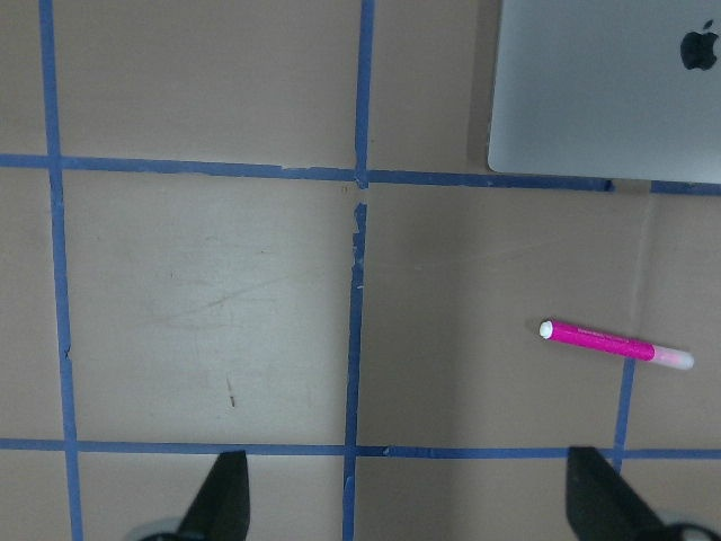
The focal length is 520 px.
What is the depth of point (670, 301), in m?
0.445
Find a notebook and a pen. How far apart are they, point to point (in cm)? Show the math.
Notebook: at (608, 91), depth ≈ 40.2 cm
Pen: at (616, 344), depth ≈ 44.1 cm
Difference across the image ≈ 20.2 cm
Depth difference = 44.1 − 40.2 = 3.9 cm
Distance = √(difference across the image² + depth difference²) = √(20.2² + 3.9²) = 20.6 cm
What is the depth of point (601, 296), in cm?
44.2
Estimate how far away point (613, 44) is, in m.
0.396
